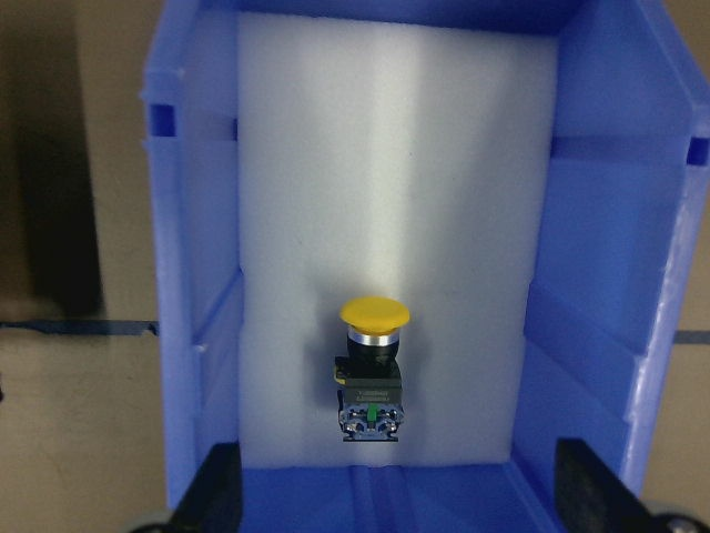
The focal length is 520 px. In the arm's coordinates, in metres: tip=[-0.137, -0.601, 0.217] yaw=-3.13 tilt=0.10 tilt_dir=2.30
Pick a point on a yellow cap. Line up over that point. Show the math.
Yellow cap: pixel (373, 315)
Going straight down, the gripper lands at: (359, 312)
Gap right in the image: about 0.008 m
Gap up in the image: about -0.002 m
Image right, in the arm's axes = (cos(yaw), sin(yaw)) = (cos(-3.13), sin(-3.13)) = (-1.000, -0.012)
Image up, in the arm's axes = (-sin(yaw), cos(yaw)) = (0.012, -1.000)
Move = gap right * image right + gap up * image up = 0.008 * (-1.000, -0.012) + (-0.002) * (0.012, -1.000) = (-0.008, 0.002) m
Goal = tip + move = (-0.137, -0.601) + (-0.008, 0.002) = (-0.145, -0.599) m
Distance to move = sqrt((-0.008)^2 + 0.002^2) = 0.008 m
Lined up already (within 0.02 m)? 0.008 < 0.02, so yes
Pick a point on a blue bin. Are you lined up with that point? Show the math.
Blue bin: pixel (627, 178)
Going straight down, the gripper lands at: (359, 312)
Gap right in the image: about 0.133 m
Gap up in the image: about 0.078 m
Image right, in the arm's axes = (cos(yaw), sin(yaw)) = (cos(-3.13), sin(-3.13)) = (-1.000, -0.012)
Image up, in the arm's axes = (-sin(yaw), cos(yaw)) = (0.012, -1.000)
Move = gap right * image right + gap up * image up = 0.133 * (-1.000, -0.012) + 0.078 * (0.012, -1.000) = (-0.132, -0.080) m
Goal = tip + move = (-0.137, -0.601) + (-0.132, -0.080) = (-0.269, -0.681) m
Distance to move = sqrt((-0.132)^2 + (-0.080)^2) = 0.154 m
Lined up (within 0.02 m)? 0.154 >= 0.02, so no
